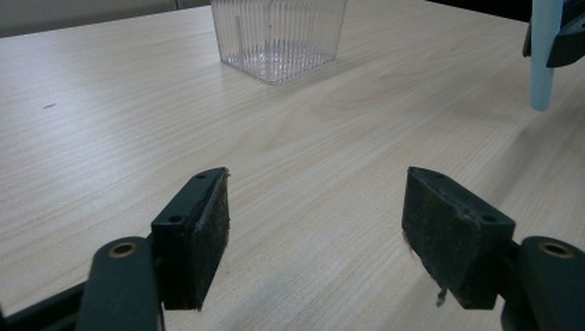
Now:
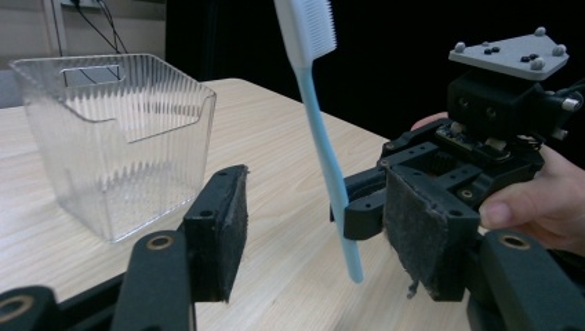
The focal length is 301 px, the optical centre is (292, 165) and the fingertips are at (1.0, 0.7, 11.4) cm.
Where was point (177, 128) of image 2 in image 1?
out of view
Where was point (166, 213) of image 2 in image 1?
[308, 73]
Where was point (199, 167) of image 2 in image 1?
[333, 42]
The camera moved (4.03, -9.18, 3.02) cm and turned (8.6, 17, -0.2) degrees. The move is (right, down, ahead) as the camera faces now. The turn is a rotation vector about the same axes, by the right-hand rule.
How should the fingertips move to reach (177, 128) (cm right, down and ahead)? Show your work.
Match in image 1: out of view, so can't triangulate
Estimated depth ≈ 22.8 cm
Right of the camera = (x − centre x) × depth / focal length = (177 − 292) × 22.8 / 301 = -8.7 cm
Down from the camera = (y − centre y) × depth / focal length = (128 − 165) × 22.8 / 301 = -2.8 cm
From the fingertips = (right, down, depth) − fingertips = (-8.7, -2.8, 22.8) − (1.0, 0.7, 11.4) = (-9.7, -3.5, 11.4) cm
If I closed now, would that point be between the fingertips? no
